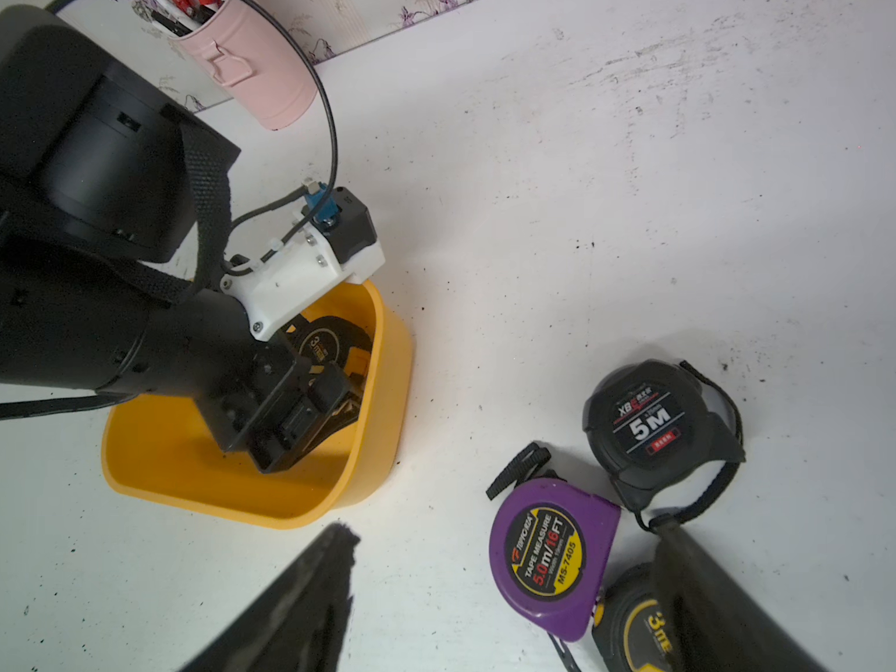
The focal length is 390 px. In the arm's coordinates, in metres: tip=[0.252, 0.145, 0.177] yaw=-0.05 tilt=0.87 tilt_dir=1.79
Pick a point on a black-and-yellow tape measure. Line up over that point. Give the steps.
Black-and-yellow tape measure: pixel (635, 629)
Where the gripper would land: (573, 512)
Offset right in the image ≈ 0.027 m
Offset up in the image ≈ -0.049 m
Image right, in the arm's axes = (cos(yaw), sin(yaw)) = (cos(-0.05), sin(-0.05)) = (0.999, -0.050)
Image up, in the arm's axes = (-sin(yaw), cos(yaw)) = (0.050, 0.999)
Move = offset right · image right + offset up · image up = 0.027 · (0.999, -0.050) + (-0.049) · (0.050, 0.999) = (0.025, -0.050) m
Goal = tip + move = (0.252, 0.145) + (0.025, -0.050) = (0.277, 0.095) m
Length of the move = √(0.025² + (-0.050)²) = 0.056 m
Lined up to begin with (within 0.02 m)? 0.056 ≥ 0.02, so no
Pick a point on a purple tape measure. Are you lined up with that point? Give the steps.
Purple tape measure: pixel (543, 557)
Where the gripper would land: (573, 512)
Offset right in the image ≈ -0.018 m
Offset up in the image ≈ -0.022 m
Image right, in the arm's axes = (cos(yaw), sin(yaw)) = (cos(-0.05), sin(-0.05)) = (0.999, -0.050)
Image up, in the arm's axes = (-sin(yaw), cos(yaw)) = (0.050, 0.999)
Move = offset right · image right + offset up · image up = -0.018 · (0.999, -0.050) + (-0.022) · (0.050, 0.999) = (-0.019, -0.021) m
Goal = tip + move = (0.252, 0.145) + (-0.019, -0.021) = (0.233, 0.124) m
Length of the move = √((-0.019)² + (-0.021)²) = 0.028 m
Lined up (within 0.02 m)? 0.028 ≥ 0.02, so no
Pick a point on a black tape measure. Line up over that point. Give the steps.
Black tape measure: pixel (651, 423)
Where the gripper would land: (573, 512)
Offset right in the image ≈ 0.046 m
Offset up in the image ≈ 0.043 m
Image right, in the arm's axes = (cos(yaw), sin(yaw)) = (cos(-0.05), sin(-0.05)) = (0.999, -0.050)
Image up, in the arm's axes = (-sin(yaw), cos(yaw)) = (0.050, 0.999)
Move = offset right · image right + offset up · image up = 0.046 · (0.999, -0.050) + 0.043 · (0.050, 0.999) = (0.048, 0.041) m
Goal = tip + move = (0.252, 0.145) + (0.048, 0.041) = (0.300, 0.186) m
Length of the move = √(0.048² + 0.041²) = 0.063 m
Lined up to begin with (within 0.02 m)? 0.063 ≥ 0.02, so no
